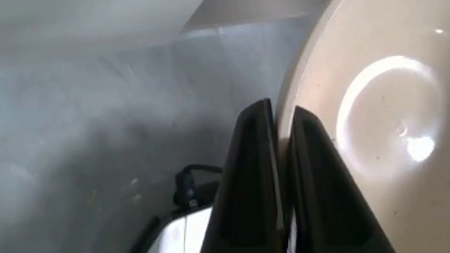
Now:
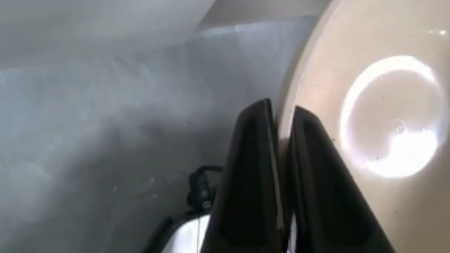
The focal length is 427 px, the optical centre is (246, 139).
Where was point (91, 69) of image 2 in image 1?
[75, 70]
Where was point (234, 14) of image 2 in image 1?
[218, 17]
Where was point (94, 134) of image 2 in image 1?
[78, 135]
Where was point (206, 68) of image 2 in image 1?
[191, 69]
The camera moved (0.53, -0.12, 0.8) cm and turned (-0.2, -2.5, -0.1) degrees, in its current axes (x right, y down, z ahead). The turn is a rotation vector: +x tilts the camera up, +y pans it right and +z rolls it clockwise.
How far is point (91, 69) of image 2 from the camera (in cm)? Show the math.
In image 1: (75, 70)
Lens distortion: small
Corrected for the turn = (75, 70) rotated by (0.2, 2.5, 0.1) degrees = (96, 69)
Parallax in x = 96 - 91 = 5 px, too small to triangulate
Estimated depth ~ 67.9 cm
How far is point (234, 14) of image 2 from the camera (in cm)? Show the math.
In image 1: (218, 17)
Lens distortion: small
Corrected for the turn = (218, 17) rotated by (0.2, 2.5, 0.1) degrees = (237, 16)
Parallax in x = 237 - 234 = 3 px, too small to triangulate
Estimated depth ~ 56.3 cm
